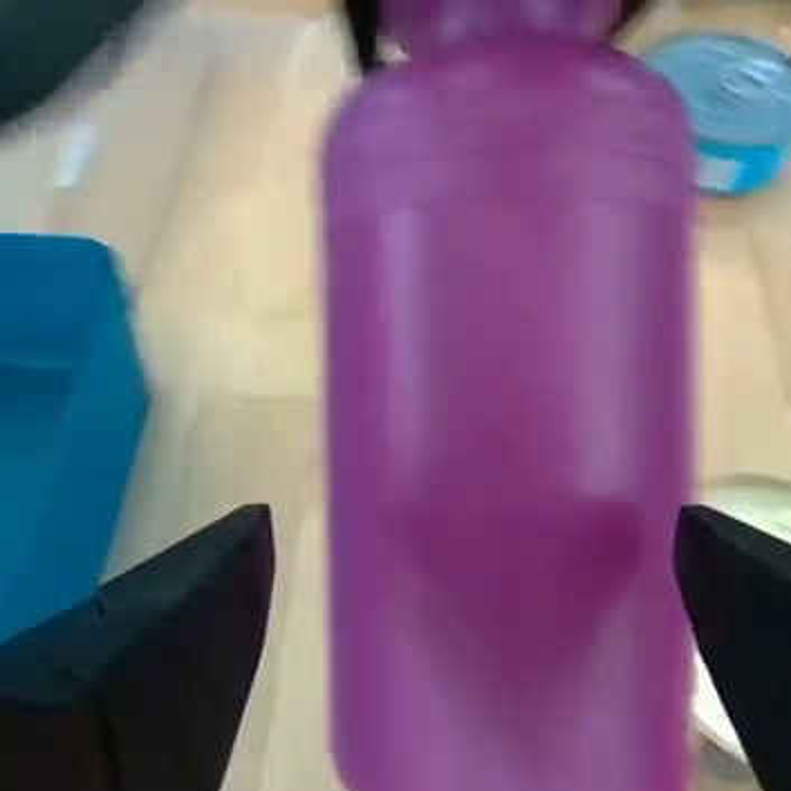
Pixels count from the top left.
How far across, left or right, is the can seen at 745,88 from the jaws, in mm? Use signs: + is right.
+157
How far forward, along the gripper's axis, is the bottle from the tips of the jaws, in mm?
15
I need the approach-axis distance from the fingertips to the can seen at 745,88. Use mm.
287
how to center the jaws on the bottle? left or right, up or down, how much
Use mm. Count right and up as positive.
+6, +56
